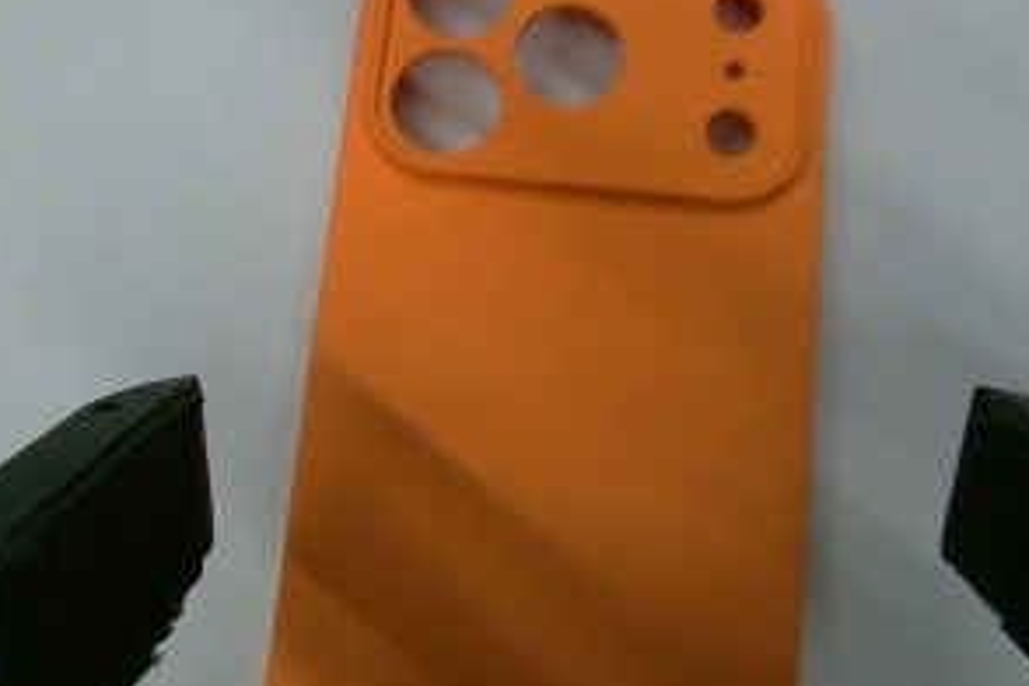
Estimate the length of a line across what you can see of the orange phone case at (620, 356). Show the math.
Physical size: about 7.4 cm
Endpoints: (315, 338), (814, 369)
Size in pixels = sqrt((814 - 315)^2 + (369 - 338)^2) = 500 px
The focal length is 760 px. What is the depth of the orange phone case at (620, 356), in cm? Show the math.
Depth = focal length * physical size / size in pixels = 760 * 7.4 / 500 = 11.2 cm
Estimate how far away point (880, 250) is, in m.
0.123
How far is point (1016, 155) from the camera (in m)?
0.124
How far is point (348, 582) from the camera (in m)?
0.109
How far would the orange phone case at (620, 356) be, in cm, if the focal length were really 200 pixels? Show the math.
Depth = focal length * physical size / size in pixels = 200 * 7.4 / 500 = 3.0 cm
